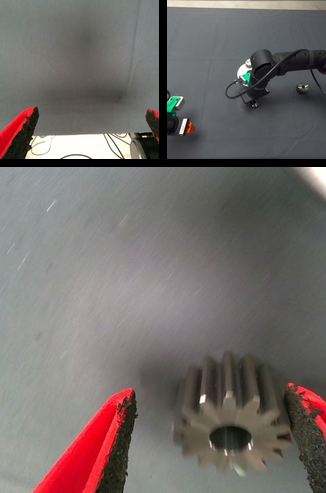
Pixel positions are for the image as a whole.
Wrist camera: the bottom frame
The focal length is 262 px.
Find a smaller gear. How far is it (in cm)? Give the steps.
Position in the image: (229, 428)
Edges: (177, 406), (288, 420)
Size in pixels = √((288 - 177)² + (420 - 406)²) = 112 px
Real size ≈ 3.7 cm
Depth = focal length × real size / size in pixels = 262 × 3.7 / 112 = 8.7 cm
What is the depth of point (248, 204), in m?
0.074
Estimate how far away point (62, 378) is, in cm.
11.5
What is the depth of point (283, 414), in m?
0.087
